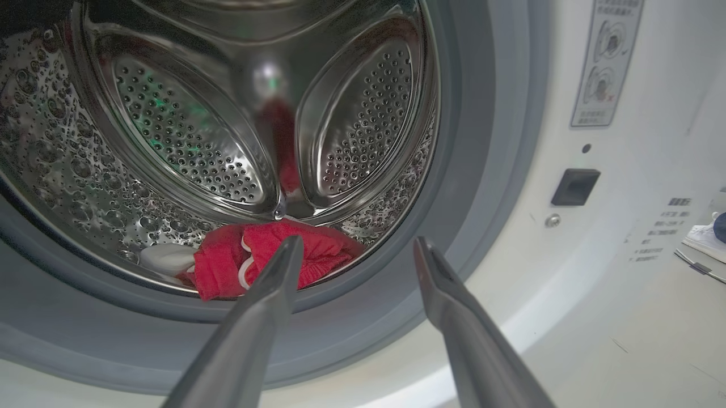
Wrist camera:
Question: Distance of the spot at (85,347) from the lens? Answer in centimetres.
Answer: 15.9 centimeters

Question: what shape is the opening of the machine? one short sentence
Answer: the opening is round.

Question: I wonder if the spot at (583,291) is further away from the camera than the grey door seal near (470,170). Answer yes or no.
Answer: yes

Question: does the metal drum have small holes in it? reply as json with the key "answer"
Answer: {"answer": "yes"}

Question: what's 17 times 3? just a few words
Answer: it's 51

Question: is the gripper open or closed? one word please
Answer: open

Question: How far back from the lens is the red garment near (325,251)? Answer in centimetres.
Answer: 24.7 centimeters

